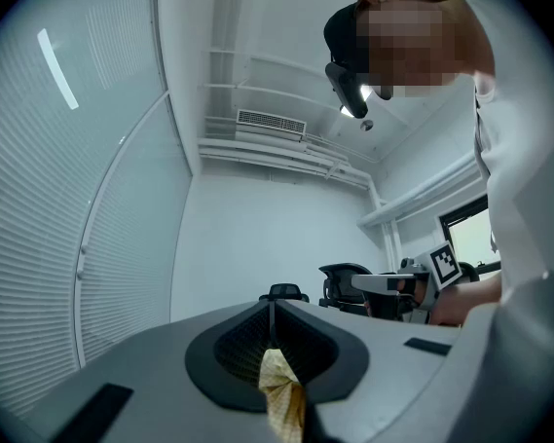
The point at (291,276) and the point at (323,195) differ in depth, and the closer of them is the point at (291,276).
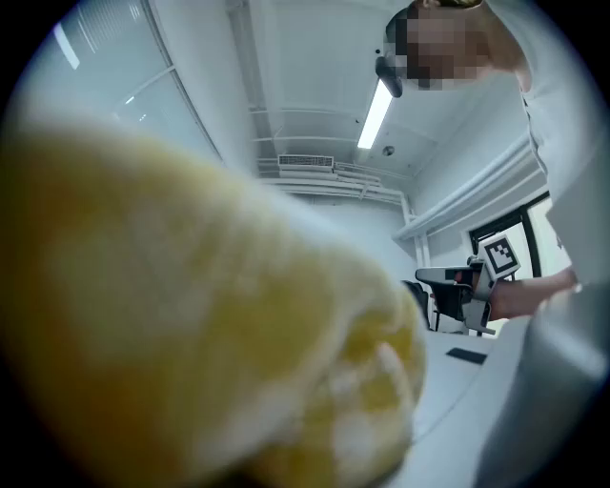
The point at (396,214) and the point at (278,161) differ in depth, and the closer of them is the point at (278,161).
